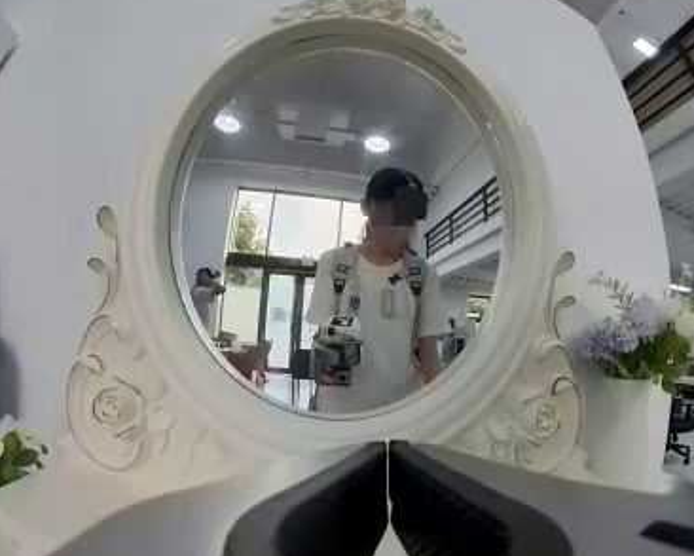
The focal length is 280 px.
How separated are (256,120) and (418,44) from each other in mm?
279

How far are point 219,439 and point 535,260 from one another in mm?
426

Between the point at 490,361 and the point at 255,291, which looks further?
the point at 255,291

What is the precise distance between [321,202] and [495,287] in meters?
0.254

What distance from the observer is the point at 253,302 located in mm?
334

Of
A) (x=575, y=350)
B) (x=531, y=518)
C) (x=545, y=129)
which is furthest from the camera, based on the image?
(x=545, y=129)

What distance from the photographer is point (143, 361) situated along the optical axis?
0.273 metres

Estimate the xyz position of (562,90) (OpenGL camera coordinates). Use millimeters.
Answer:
(409, 385, -423)

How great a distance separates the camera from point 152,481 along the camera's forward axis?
249 millimetres

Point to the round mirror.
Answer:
(340, 203)

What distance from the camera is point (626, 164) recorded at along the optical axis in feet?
1.380

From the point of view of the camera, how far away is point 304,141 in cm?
38.5

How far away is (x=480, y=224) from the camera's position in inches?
14.49

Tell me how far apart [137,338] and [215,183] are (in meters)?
0.212

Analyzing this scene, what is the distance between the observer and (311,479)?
0.239 ft

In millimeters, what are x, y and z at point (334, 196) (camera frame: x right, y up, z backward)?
(-17, 108, -376)

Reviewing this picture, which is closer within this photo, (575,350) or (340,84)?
(575,350)

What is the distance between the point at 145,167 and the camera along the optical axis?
304mm
